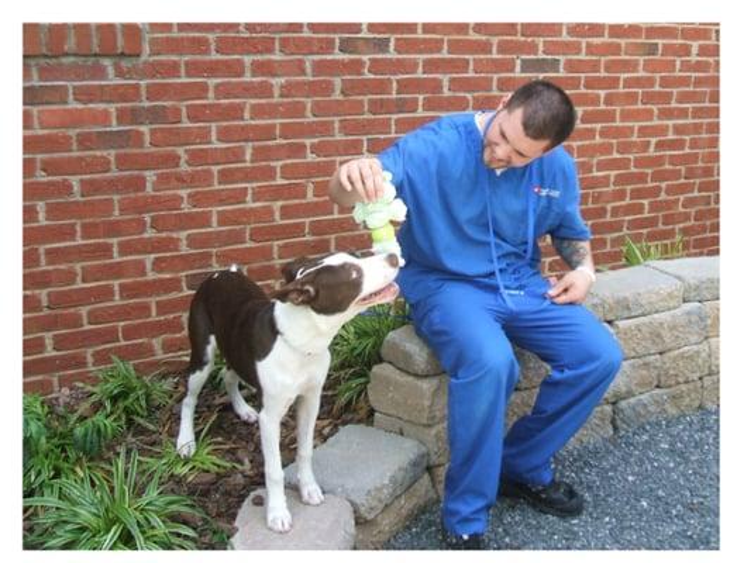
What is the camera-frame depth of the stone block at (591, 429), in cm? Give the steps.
Edges: (608, 404), (572, 448)
Real span parallel to the image plane ~ 27.8 cm
Apparent span = sqrt((608 - 572)**2 + (448 - 404)**2) = 57 px
Focal length ~ 820 px
Depth = focal length * real span / apparent span = 820 * 27.8 / 57 = 399.9 cm
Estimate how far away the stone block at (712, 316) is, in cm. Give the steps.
Edges: (710, 301), (716, 337)
Real span parallel to the image plane ~ 19.1 cm
Apparent span = sqrt((716 - 710)**2 + (337 - 301)**2) = 36 px
Depth = focal length * real span / apparent span = 820 * 19.1 / 36 = 435.1 cm
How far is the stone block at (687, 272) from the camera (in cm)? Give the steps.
Edges: (648, 265), (719, 261)
Real span parallel to the image plane ~ 37.4 cm
Apparent span = sqrt((719 - 648)**2 + (265 - 261)**2) = 71 px
Depth = focal length * real span / apparent span = 820 * 37.4 / 71 = 431.9 cm
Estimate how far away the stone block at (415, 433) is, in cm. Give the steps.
Edges: (372, 425), (446, 436)
Real span parallel to the image plane ~ 30.8 cm
Apparent span = sqrt((446 - 372)**2 + (436 - 425)**2) = 75 px
Depth = focal length * real span / apparent span = 820 * 30.8 / 75 = 336.7 cm
